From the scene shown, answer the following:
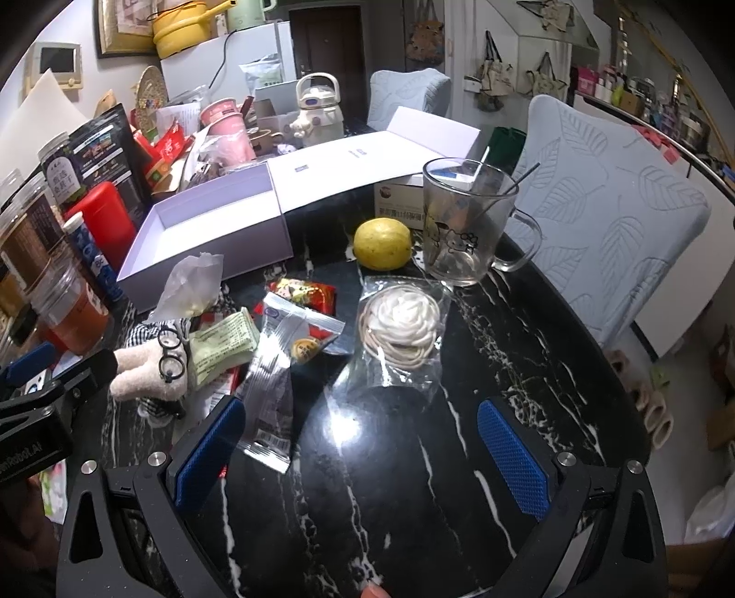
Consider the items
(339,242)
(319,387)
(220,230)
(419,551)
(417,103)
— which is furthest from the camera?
(417,103)

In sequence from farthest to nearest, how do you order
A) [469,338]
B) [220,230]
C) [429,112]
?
1. [429,112]
2. [220,230]
3. [469,338]

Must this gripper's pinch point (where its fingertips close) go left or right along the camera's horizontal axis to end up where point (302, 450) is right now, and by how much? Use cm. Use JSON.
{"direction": "left", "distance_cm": 4.3}

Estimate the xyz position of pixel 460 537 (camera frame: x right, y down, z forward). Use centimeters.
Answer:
(6.4, 14.5, 13.3)

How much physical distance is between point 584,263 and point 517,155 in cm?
169.9

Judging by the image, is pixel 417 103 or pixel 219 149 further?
pixel 417 103

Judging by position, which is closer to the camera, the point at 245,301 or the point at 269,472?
the point at 269,472

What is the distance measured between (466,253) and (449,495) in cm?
19.5

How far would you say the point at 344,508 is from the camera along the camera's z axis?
154mm

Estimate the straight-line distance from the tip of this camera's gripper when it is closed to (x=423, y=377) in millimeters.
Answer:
78

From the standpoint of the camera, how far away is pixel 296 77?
73.8 centimetres

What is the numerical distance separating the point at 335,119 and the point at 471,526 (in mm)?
674

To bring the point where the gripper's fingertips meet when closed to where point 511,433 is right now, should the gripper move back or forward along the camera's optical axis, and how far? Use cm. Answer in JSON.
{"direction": "back", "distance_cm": 4.9}

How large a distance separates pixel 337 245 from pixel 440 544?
314mm

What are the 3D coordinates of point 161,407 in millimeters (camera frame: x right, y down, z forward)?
(-152, 71, 166)

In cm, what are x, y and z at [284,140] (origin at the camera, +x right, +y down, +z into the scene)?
(-18.3, -41.0, 56.0)

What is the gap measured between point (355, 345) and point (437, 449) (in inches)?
4.26

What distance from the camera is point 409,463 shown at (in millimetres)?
172

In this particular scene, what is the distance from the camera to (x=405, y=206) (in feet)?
1.065

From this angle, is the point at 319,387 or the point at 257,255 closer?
the point at 319,387

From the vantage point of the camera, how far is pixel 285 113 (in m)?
0.599

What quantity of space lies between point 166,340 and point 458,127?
0.397 metres

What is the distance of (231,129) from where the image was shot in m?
0.428

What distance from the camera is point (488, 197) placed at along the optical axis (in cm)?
18.6

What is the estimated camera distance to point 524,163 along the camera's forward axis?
485 millimetres

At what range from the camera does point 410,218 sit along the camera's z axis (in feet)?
1.096

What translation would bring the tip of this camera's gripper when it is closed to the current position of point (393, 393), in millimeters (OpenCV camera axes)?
(23, 23, 79)
